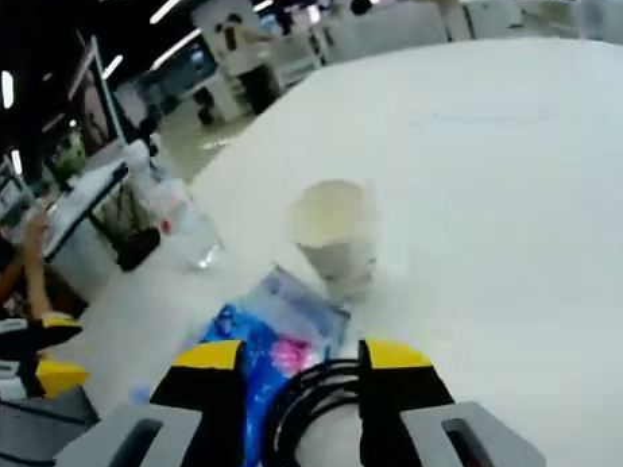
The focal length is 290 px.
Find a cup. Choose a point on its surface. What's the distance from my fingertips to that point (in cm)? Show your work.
Where the fingertips would meet: at (316, 330), depth ≈ 12.8 cm
Cup: at (331, 215), depth ≈ 20.2 cm
Forward = object depth − fingertip depth = 20.2 − 12.8 = 7.4 cm
Right of the fingertips ≈ 1.6 cm
Down from the fingertips ≈ -5.4 cm
Distance = √(forward² + right² + down²) = √(7.4² + 1.6² + (-5.4)²) = 9.3 cm
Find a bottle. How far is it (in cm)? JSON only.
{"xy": [163, 195], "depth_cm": 29.2}
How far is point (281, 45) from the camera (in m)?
2.629
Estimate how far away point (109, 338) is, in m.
0.320
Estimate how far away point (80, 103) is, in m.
0.507
